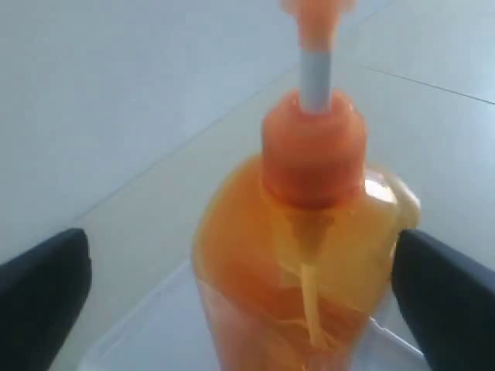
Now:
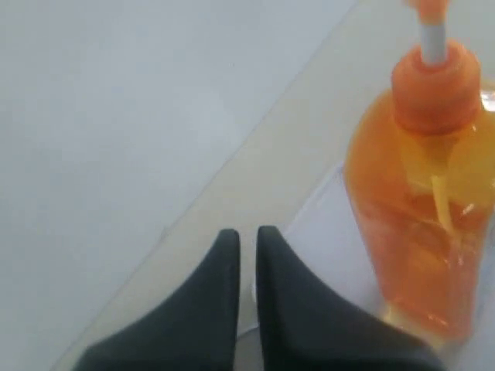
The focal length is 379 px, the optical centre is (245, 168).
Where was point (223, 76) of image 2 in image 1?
[100, 108]
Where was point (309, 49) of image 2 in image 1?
[209, 106]
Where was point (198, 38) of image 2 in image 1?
[74, 55]
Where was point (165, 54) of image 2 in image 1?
[22, 61]
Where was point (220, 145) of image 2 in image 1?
[82, 188]
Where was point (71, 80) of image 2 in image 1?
out of view
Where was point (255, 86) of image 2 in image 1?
[140, 130]
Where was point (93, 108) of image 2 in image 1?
out of view
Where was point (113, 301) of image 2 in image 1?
out of view
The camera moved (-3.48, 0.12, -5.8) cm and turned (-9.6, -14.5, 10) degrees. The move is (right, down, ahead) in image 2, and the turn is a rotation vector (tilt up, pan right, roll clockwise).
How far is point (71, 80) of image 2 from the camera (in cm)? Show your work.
Match in image 1: out of view, so can't triangulate
Estimated depth ≈ 34.3 cm
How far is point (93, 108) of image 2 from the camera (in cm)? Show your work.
Match in image 1: out of view, so can't triangulate
Estimated depth ≈ 36.7 cm
